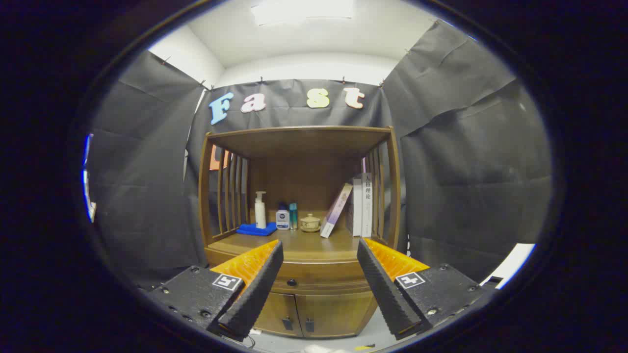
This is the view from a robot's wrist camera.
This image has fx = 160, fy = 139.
The front-to-back separation from the spot at (235, 272) back to the spot at (342, 257) is 0.296m.
distance from the spot at (342, 257) to the spot at (205, 143) is roughly 0.556m
Between the spot at (327, 238) and the spot at (356, 73), the one lying at greater depth is the spot at (356, 73).
In this image, the depth of the spot at (205, 143) is roughly 0.388m.
The spot at (337, 98) is at a depth of 1.248m.
Along the camera's viewing axis, the spot at (326, 280) is 0.336m out.
